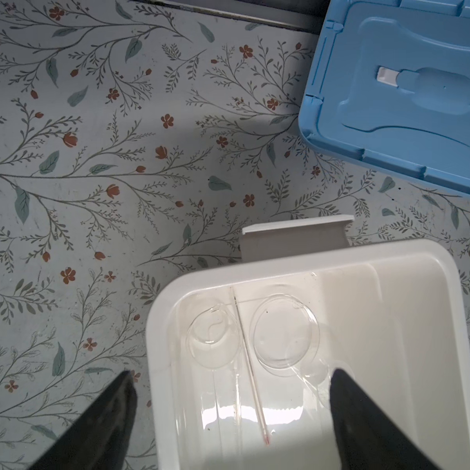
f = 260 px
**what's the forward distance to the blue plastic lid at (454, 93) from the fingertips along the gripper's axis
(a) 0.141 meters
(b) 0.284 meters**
b

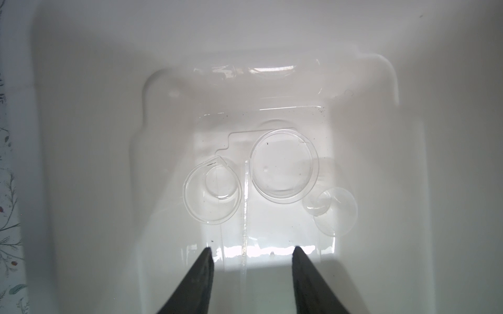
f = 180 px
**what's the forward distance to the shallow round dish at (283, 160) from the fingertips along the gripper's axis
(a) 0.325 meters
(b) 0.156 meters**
b

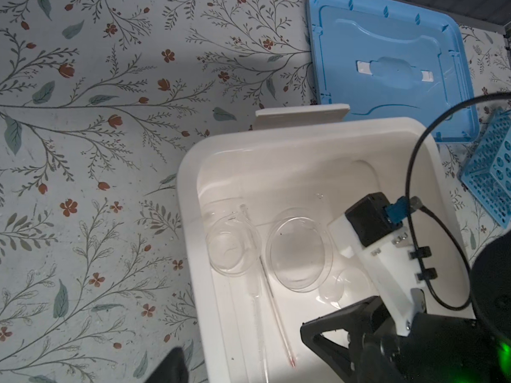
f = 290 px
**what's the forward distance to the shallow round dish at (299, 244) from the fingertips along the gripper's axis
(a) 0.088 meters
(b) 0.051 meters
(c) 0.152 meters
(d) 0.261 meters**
d

